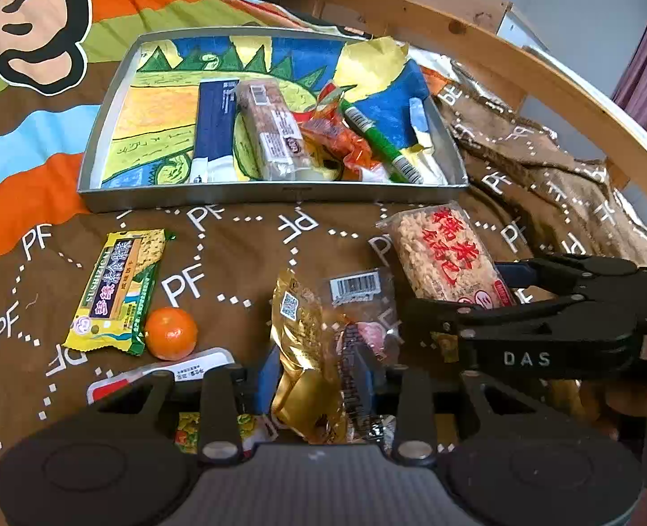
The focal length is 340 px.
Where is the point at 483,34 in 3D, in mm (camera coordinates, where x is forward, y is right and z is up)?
(357, 232, 333)

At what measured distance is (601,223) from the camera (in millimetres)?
250

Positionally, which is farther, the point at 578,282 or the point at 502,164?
the point at 502,164

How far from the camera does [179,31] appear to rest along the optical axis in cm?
30.9

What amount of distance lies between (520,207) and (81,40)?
532 mm

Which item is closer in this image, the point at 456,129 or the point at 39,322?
the point at 39,322

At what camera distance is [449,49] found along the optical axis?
1.339ft

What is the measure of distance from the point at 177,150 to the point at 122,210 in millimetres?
77

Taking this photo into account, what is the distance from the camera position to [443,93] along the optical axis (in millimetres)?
364

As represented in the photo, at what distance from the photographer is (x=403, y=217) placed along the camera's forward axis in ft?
0.697

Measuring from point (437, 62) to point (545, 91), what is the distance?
158mm

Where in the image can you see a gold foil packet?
[302, 365]

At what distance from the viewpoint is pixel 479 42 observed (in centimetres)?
36.8

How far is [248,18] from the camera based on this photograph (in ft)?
1.196

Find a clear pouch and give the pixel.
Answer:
[360,317]

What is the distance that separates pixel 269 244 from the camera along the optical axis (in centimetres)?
24.1

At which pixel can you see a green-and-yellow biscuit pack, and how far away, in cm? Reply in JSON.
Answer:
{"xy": [118, 289], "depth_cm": 18.7}

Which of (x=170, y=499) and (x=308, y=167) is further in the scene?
(x=308, y=167)

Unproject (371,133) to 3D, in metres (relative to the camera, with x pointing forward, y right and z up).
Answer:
(0.313, 0.048, 0.129)

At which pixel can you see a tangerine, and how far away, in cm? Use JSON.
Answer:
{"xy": [171, 334], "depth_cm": 17.6}

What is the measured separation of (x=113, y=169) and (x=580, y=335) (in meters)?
0.354
